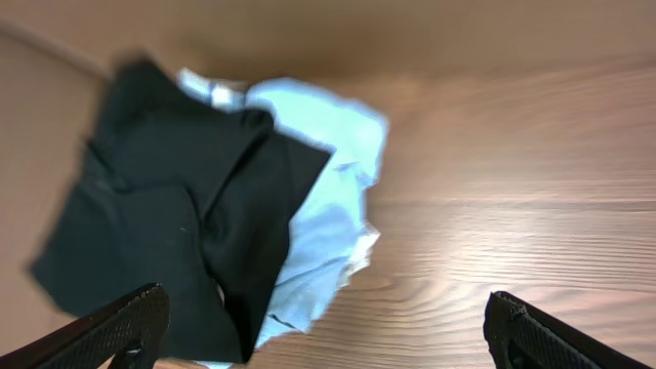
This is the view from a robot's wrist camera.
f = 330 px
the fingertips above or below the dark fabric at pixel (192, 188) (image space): Below
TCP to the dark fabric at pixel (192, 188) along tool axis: 115mm
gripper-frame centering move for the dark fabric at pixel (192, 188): Left: 85mm and down: 21mm
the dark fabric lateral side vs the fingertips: Left
